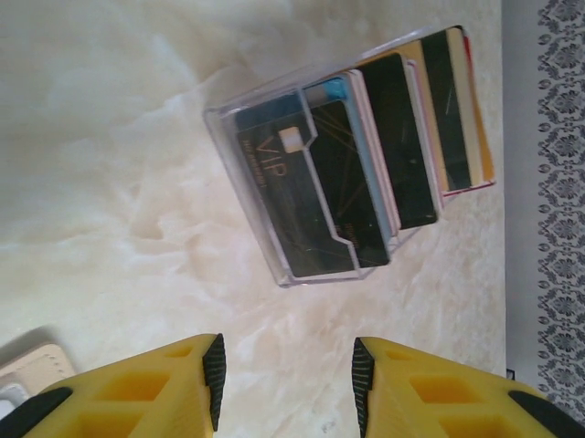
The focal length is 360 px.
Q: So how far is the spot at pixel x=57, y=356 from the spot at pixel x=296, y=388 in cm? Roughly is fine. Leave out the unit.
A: 14
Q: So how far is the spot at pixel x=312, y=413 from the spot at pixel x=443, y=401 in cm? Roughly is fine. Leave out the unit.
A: 19
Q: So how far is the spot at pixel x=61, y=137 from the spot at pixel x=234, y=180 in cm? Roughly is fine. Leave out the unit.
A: 8
